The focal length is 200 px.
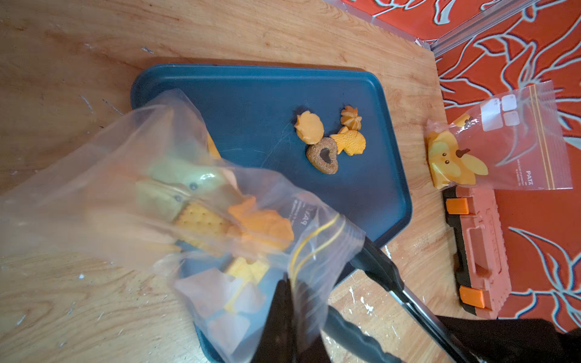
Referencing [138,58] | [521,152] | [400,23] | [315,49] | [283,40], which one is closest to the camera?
[138,58]

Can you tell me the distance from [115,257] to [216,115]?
14.3 cm

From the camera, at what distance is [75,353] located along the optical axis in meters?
0.142

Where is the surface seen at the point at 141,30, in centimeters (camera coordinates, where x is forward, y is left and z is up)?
(18.9, 14.3, 12.6)

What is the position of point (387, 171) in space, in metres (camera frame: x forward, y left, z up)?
(0.374, -0.171, 0.007)

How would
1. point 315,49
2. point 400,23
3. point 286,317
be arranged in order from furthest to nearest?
point 400,23, point 315,49, point 286,317

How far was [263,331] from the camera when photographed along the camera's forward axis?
6.7cm

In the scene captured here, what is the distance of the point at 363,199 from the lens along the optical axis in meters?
0.325

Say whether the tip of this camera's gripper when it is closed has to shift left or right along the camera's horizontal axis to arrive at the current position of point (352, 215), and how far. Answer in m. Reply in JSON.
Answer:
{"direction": "right", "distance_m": 0.089}

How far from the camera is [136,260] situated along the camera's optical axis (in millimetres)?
164

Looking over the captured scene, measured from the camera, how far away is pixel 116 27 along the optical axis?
17.9cm

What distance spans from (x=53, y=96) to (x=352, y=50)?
0.393 meters

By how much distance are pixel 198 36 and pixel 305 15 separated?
0.583ft

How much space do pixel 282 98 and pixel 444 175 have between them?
1.343 feet

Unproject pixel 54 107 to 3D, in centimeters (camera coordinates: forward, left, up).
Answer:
(15.2, 18.0, 4.8)

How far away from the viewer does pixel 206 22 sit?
225 mm

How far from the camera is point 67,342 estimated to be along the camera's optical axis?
0.463 feet

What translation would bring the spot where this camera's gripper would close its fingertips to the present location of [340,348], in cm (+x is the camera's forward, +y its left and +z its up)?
(17.4, -6.2, -16.5)

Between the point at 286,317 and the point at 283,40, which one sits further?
the point at 283,40

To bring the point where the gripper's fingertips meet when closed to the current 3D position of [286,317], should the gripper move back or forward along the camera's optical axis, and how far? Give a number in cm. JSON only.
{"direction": "back", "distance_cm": 2.3}

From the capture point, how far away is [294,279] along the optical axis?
89 mm

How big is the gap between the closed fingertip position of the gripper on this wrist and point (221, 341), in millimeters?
139

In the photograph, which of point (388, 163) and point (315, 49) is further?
point (388, 163)

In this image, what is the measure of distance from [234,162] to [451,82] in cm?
72.6

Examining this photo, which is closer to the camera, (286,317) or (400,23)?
(286,317)

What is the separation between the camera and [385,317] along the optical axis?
1.064ft

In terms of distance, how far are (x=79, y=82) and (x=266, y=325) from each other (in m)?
0.219
